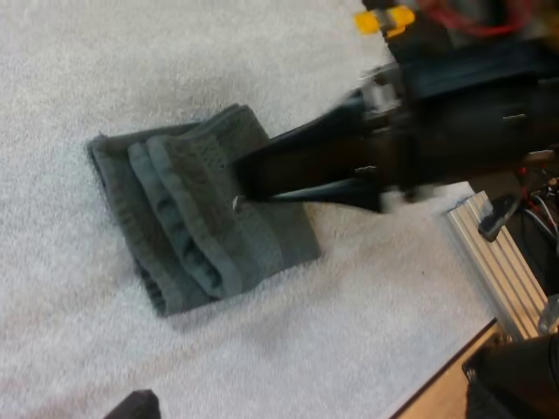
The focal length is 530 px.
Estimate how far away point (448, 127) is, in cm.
26.3
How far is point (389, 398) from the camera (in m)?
0.461
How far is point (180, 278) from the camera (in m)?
0.371
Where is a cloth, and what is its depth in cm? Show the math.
Location: (203, 252)
Edges: (172, 127), (243, 291)
Apparent size = sqrt((243 - 172)^2 + (291 - 127)^2) = 179 px
Physical size ≈ 13.5 cm
Distance from the camera = focal length * physical size / apparent size = 530 * 13.5 / 179 = 40.0 cm
